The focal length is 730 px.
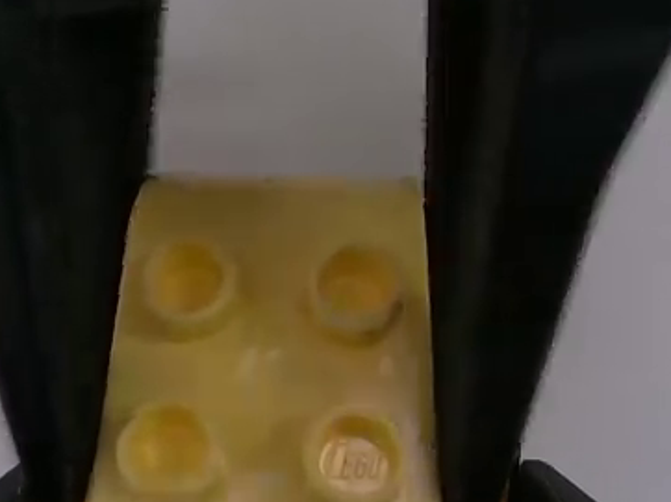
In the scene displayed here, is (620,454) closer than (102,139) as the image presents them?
No

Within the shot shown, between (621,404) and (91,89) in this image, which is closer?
(91,89)

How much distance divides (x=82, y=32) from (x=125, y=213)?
2.4 centimetres

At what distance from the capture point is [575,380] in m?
0.124

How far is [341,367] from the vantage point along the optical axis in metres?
0.076

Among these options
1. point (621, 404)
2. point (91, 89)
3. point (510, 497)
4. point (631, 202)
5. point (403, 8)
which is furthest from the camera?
point (403, 8)

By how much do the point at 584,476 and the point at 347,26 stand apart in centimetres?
11.1

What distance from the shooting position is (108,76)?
0.071 m

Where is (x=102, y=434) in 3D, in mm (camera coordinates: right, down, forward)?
(-24, 19, 73)

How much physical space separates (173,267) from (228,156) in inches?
2.85

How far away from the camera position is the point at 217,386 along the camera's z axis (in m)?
0.074

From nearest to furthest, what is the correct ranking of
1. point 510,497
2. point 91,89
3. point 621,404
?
point 91,89, point 510,497, point 621,404

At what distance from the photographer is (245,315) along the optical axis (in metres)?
0.077

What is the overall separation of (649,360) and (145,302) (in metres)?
0.089

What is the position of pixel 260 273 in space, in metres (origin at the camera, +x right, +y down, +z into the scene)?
(-0.008, 0.002, 0.078)

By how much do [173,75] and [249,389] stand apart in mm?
106

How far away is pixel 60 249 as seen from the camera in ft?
0.199

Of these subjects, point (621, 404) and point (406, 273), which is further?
point (621, 404)

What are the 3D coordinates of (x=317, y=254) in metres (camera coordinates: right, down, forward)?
(-0.002, 0.000, 0.078)

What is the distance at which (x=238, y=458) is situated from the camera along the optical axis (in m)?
0.072

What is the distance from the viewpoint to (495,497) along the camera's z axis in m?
0.075

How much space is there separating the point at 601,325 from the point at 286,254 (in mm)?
74

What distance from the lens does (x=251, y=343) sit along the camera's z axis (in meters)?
0.076
